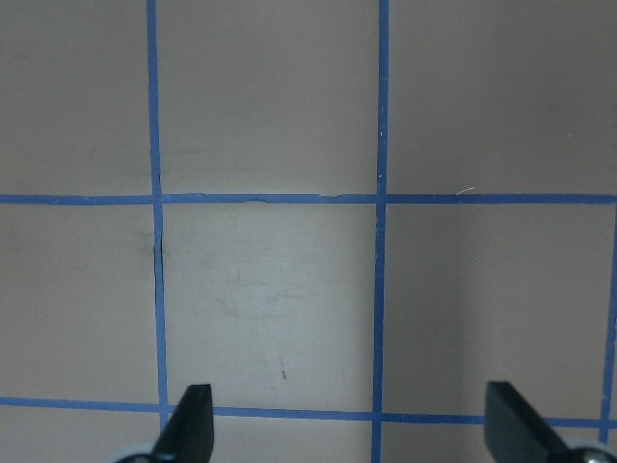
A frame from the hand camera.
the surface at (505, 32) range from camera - 44.2 centimetres
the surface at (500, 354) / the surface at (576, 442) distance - 12.6 centimetres
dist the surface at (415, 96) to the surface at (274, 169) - 16.2 centimetres
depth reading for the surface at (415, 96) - 45.4 centimetres
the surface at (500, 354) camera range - 47.2 centimetres
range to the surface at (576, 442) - 47.4 centimetres
